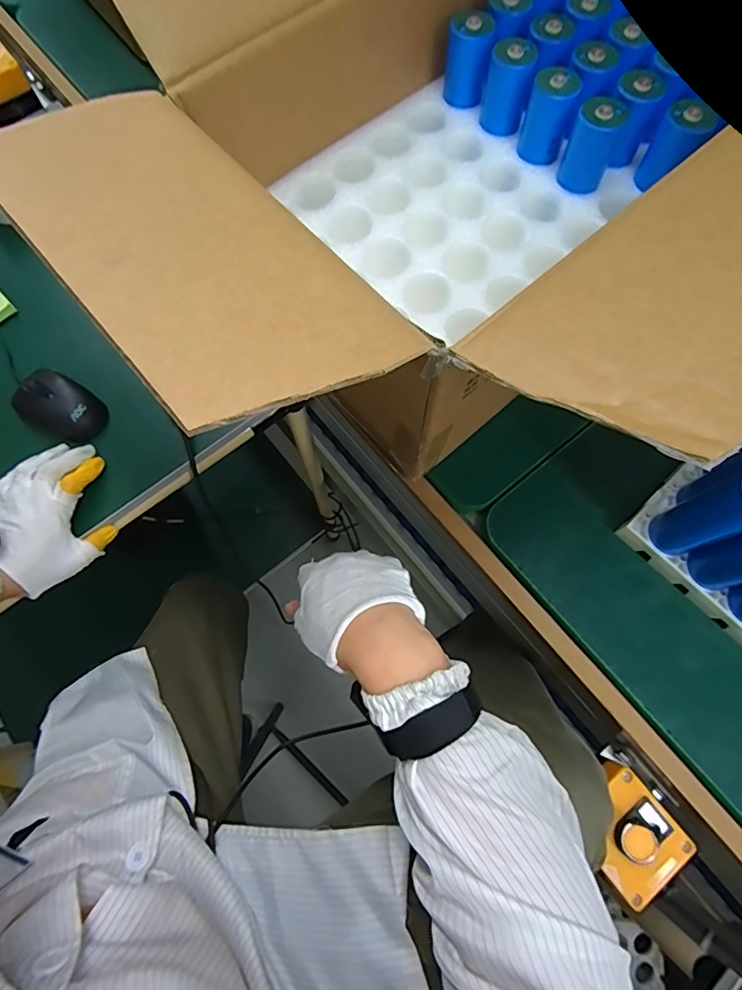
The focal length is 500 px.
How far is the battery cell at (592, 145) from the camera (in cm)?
43.3
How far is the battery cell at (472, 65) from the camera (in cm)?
46.7
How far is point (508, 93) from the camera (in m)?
0.443
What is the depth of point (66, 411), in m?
0.553
